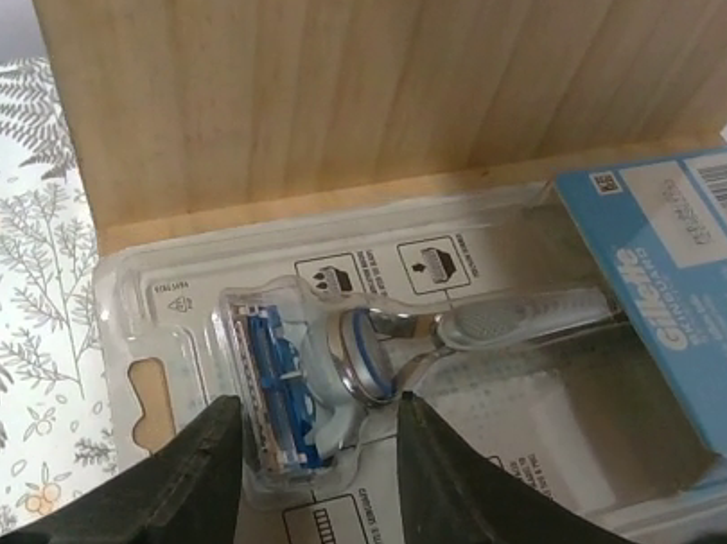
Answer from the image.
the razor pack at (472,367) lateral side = right
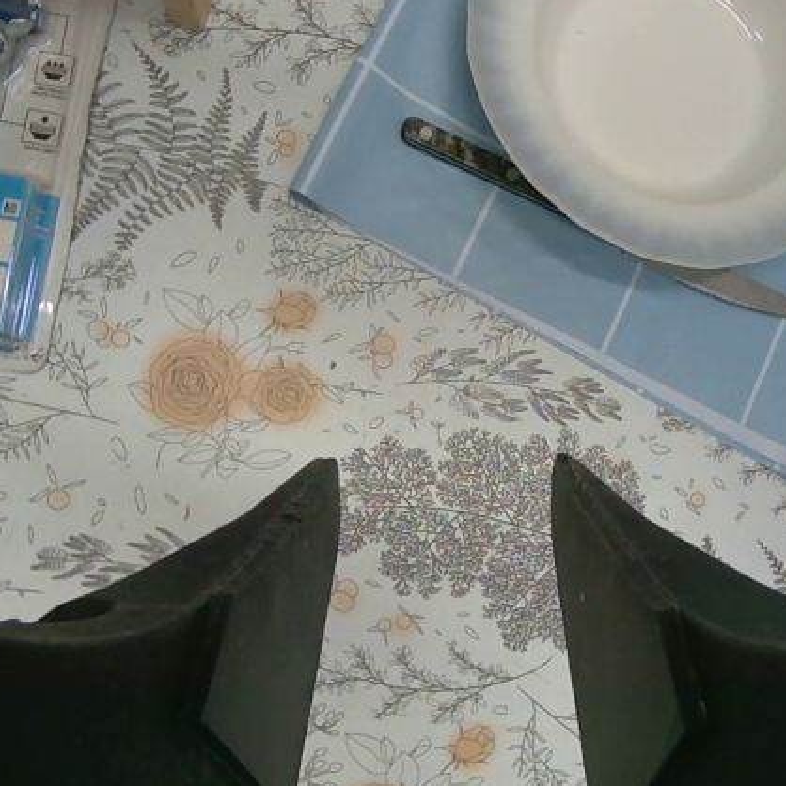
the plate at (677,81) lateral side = right
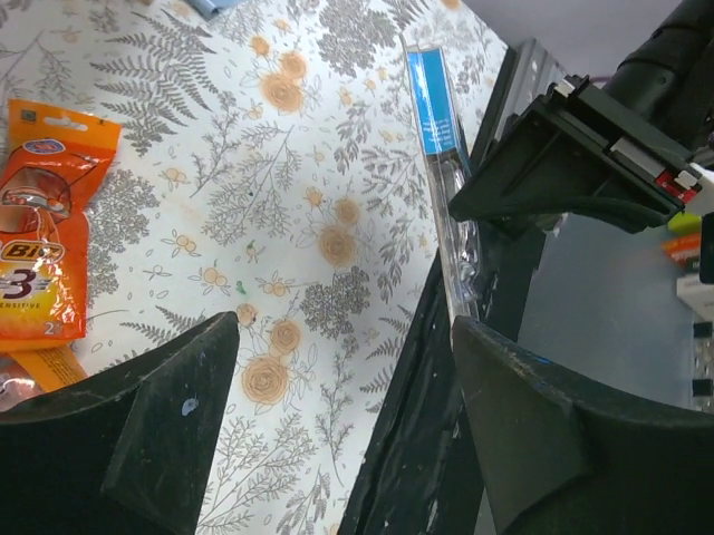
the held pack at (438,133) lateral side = right
